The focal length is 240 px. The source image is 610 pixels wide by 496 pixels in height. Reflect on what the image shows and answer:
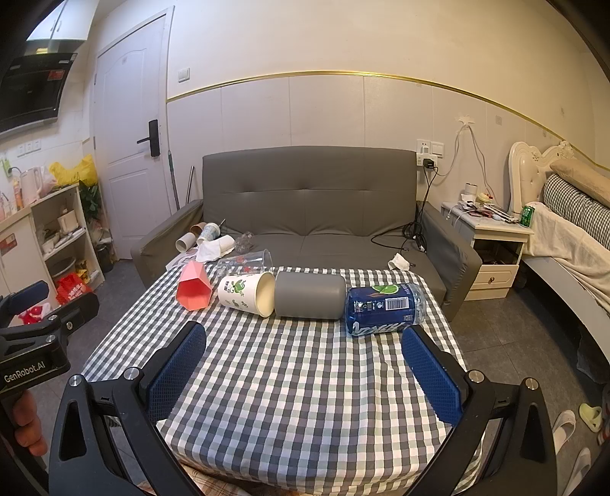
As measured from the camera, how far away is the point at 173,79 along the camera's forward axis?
100.0 centimetres

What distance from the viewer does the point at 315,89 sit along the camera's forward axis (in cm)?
101.9

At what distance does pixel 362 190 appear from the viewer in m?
1.119

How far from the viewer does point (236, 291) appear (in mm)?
353

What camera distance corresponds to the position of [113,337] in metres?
0.297

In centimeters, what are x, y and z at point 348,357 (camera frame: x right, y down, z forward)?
(5.9, 13.6, 29.3)

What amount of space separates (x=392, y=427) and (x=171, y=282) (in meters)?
0.493

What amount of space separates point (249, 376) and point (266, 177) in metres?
1.061

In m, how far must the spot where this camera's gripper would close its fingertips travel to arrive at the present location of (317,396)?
0.171

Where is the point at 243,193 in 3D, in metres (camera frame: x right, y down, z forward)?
(-0.324, -0.338, 1.196)

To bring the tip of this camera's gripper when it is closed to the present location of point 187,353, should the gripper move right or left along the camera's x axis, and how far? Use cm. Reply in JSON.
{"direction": "left", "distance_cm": 5.1}

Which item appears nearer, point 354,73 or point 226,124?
point 354,73

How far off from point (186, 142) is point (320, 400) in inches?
59.13

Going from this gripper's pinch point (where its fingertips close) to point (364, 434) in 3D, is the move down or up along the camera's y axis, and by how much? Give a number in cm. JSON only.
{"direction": "down", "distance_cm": 14.9}

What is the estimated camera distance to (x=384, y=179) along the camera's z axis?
109.1cm

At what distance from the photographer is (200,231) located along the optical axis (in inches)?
45.71

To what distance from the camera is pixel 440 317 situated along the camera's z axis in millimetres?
345

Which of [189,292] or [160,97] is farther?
[160,97]

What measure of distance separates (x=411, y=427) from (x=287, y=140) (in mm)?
1288

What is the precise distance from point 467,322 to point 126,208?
7.924ft

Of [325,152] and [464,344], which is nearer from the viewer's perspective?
[464,344]

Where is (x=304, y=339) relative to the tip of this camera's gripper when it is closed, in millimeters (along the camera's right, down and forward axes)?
(-2, 83, 197)

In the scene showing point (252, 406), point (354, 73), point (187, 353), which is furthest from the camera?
point (354, 73)

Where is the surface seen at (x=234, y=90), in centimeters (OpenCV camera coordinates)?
(-39.5, -93.5, 104.7)

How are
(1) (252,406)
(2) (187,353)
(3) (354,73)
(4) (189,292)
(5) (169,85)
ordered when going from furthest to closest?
(5) (169,85) → (3) (354,73) → (4) (189,292) → (1) (252,406) → (2) (187,353)

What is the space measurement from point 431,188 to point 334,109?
0.700 meters

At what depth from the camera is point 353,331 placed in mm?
309
